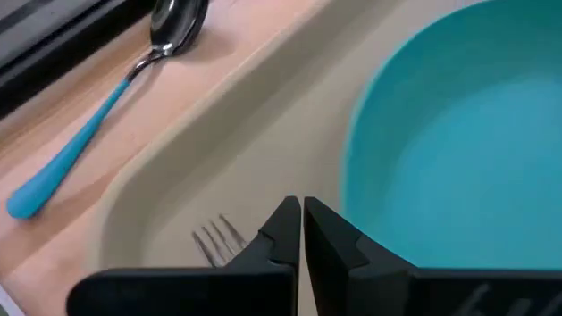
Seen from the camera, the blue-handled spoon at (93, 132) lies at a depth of 18.9 cm.
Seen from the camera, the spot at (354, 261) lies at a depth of 6.1 cm.
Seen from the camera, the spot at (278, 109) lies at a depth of 19.0 cm.
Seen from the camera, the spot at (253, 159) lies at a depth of 18.1 cm.
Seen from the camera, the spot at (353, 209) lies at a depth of 15.5 cm.
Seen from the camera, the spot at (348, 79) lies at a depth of 19.3 cm.
